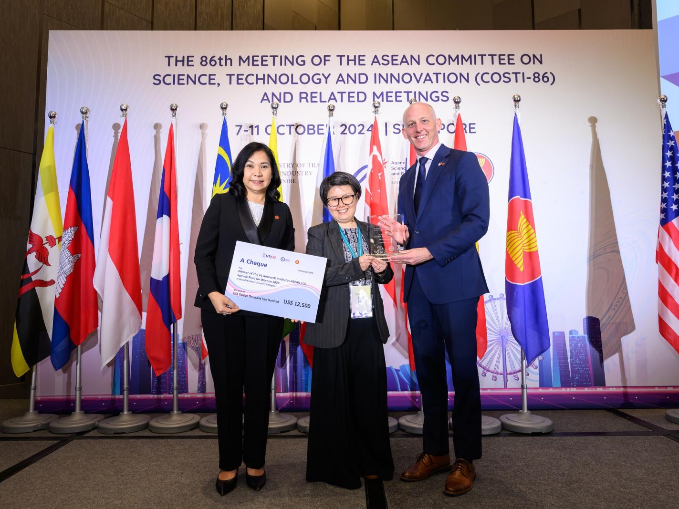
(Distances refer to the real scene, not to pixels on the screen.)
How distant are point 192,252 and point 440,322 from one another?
7.71ft

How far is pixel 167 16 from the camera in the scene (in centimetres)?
472

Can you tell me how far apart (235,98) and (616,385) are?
4.01 metres

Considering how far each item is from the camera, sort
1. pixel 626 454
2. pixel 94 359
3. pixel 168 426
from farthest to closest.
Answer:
1. pixel 94 359
2. pixel 168 426
3. pixel 626 454

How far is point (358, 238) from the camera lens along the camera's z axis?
2.26m

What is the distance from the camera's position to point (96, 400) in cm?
377

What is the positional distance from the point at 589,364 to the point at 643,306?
26.2 inches

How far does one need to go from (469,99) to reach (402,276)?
1647 mm

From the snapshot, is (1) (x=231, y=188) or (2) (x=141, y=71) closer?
(1) (x=231, y=188)

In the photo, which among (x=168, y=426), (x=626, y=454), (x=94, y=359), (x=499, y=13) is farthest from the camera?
(x=499, y=13)

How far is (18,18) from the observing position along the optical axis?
14.2 ft

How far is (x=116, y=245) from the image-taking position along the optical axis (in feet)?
11.3

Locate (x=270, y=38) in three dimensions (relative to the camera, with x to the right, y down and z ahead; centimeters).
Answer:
(-60, -189, 400)

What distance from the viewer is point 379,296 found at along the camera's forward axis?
2246 mm

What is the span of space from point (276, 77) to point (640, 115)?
315 centimetres

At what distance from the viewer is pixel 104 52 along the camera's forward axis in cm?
395

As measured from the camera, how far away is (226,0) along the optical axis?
4879 mm

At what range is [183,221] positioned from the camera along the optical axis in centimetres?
386

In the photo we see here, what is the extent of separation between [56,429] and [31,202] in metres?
2.21

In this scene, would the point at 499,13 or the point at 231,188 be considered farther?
the point at 499,13

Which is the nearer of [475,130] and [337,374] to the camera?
[337,374]

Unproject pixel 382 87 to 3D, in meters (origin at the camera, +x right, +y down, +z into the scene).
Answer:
(0.38, -1.45, 3.95)

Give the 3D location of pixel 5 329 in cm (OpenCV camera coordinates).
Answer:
(-302, 68, 421)
